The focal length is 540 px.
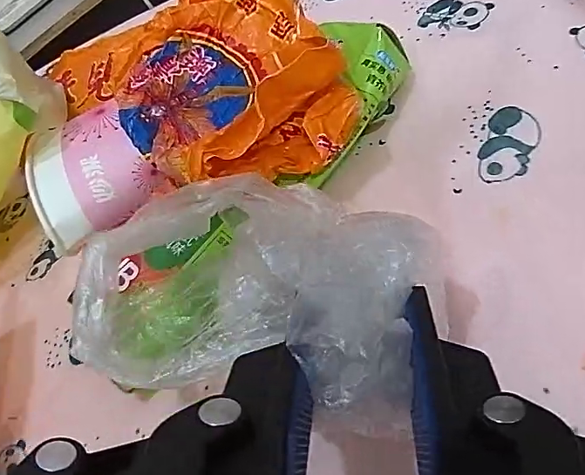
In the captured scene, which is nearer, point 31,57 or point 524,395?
point 524,395

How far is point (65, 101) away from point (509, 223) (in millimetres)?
253

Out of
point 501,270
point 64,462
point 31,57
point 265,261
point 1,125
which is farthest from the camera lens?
point 31,57

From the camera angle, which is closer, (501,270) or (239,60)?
(501,270)

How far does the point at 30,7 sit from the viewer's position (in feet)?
2.146

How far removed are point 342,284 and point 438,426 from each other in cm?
4.6

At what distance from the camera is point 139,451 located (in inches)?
3.09

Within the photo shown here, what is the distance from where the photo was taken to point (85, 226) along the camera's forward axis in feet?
0.710

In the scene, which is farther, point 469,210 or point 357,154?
point 357,154

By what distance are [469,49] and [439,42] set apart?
1.7 centimetres

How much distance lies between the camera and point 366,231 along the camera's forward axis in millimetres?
125

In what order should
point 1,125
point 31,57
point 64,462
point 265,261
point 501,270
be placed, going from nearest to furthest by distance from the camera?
point 64,462 < point 265,261 < point 501,270 < point 1,125 < point 31,57

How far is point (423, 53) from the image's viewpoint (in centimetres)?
22.7

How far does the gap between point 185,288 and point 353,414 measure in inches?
2.08

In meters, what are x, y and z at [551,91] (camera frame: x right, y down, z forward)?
(0.097, -0.054, 0.182)

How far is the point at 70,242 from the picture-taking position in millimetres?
217

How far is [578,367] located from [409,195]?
3.37 inches

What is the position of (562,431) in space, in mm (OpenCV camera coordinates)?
(40, 31, 71)

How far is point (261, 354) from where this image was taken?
10.0 cm

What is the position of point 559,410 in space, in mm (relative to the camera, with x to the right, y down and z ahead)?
(67, 47, 123)

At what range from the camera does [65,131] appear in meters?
0.233

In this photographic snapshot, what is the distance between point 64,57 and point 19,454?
0.818ft

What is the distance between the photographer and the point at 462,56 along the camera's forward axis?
0.214m
